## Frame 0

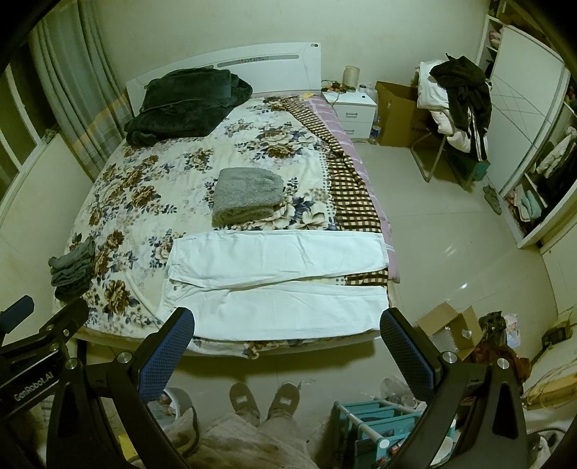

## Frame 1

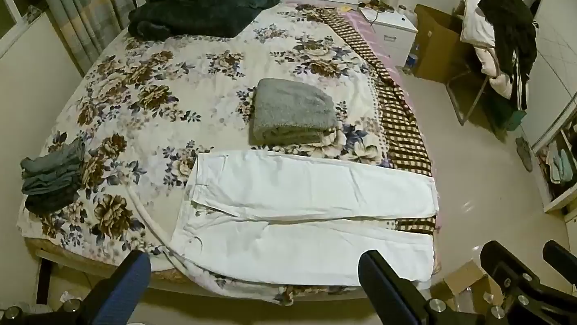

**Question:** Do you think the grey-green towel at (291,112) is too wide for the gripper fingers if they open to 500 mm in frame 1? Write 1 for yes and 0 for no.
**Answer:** 0

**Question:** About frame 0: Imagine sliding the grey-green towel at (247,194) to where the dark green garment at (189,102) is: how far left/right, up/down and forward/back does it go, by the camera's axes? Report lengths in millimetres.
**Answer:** Left: 552 mm, up: 838 mm, forward: 391 mm.

